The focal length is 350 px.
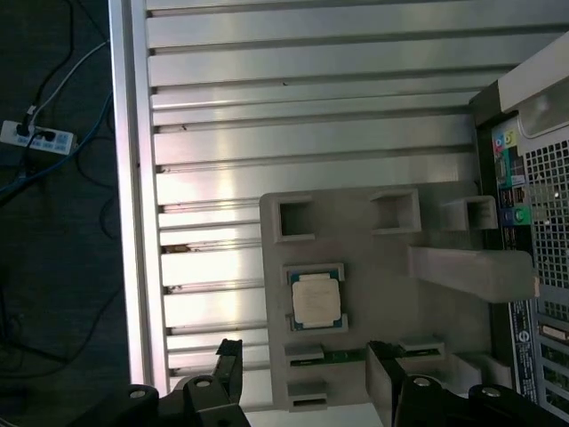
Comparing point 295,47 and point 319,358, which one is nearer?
point 319,358

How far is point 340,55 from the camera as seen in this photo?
0.354m

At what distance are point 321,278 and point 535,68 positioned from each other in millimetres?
235

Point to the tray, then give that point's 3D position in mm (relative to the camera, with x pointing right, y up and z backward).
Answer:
[373, 258], at (87, -39, -340)

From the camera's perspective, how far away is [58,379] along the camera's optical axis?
1.127 metres

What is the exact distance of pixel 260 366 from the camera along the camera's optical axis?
34.0cm

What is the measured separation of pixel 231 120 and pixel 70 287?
1.066 m

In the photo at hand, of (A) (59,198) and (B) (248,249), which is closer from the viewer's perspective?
(B) (248,249)

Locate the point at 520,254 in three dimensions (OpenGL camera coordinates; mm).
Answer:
(139, -22, -205)

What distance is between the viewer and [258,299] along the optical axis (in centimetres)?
34.1

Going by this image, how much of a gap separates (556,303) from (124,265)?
0.377 metres

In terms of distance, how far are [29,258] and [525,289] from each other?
134.8cm

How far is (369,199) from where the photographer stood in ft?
1.122

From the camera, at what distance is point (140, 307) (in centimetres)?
33.7

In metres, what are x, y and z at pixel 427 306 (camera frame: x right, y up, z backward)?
(0.139, -0.086, -0.340)

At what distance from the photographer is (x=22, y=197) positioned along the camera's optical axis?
1.135 meters

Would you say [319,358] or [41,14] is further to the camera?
[41,14]

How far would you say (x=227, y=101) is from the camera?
35.0 cm
